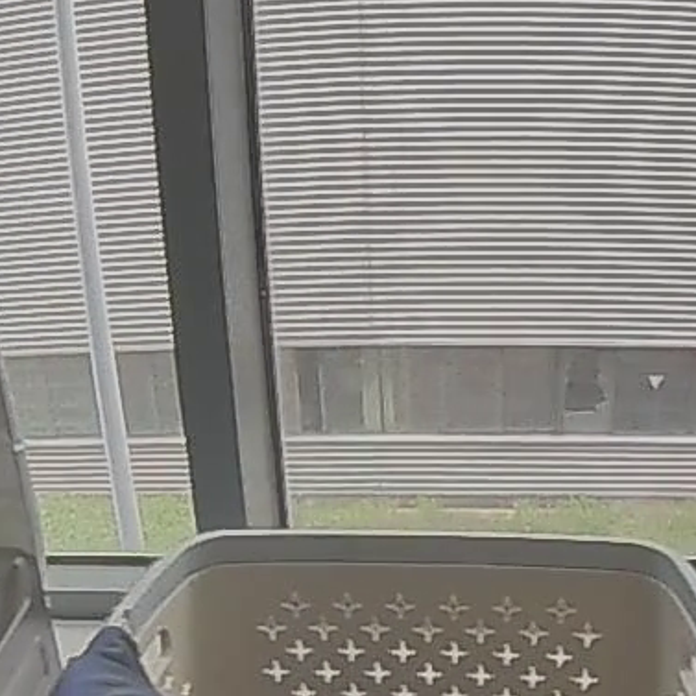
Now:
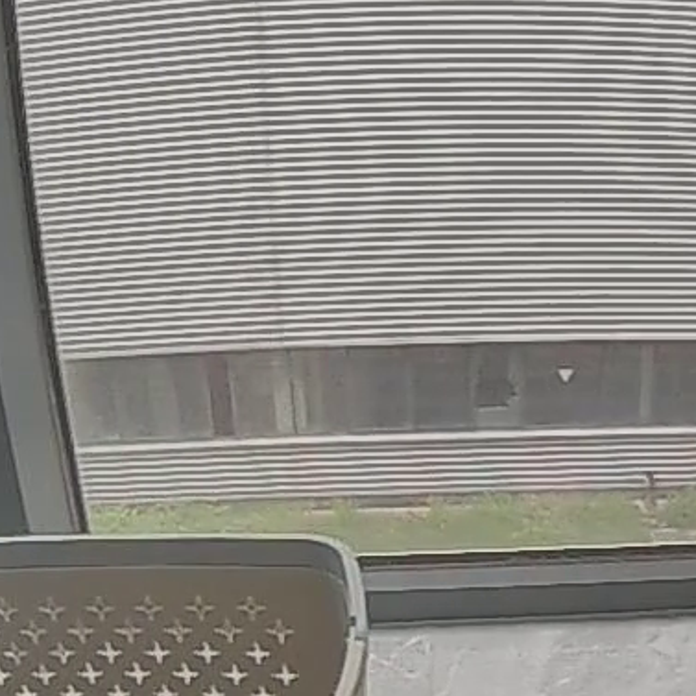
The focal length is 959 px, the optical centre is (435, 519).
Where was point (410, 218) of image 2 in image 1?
[644, 221]
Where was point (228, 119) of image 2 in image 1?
[467, 111]
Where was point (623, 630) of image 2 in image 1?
out of view
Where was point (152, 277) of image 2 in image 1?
[378, 268]
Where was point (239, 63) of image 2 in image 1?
[481, 56]
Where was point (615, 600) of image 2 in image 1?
out of view
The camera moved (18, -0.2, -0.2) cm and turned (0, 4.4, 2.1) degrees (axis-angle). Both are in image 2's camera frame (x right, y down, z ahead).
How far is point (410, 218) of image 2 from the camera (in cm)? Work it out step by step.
Same point in image 1: (644, 221)
Lens distortion: too large to triangulate
Estimated depth ≈ 111.6 cm
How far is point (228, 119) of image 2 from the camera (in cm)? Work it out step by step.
Same point in image 1: (467, 111)
Lens distortion: too large to triangulate
Estimated depth ≈ 105.2 cm
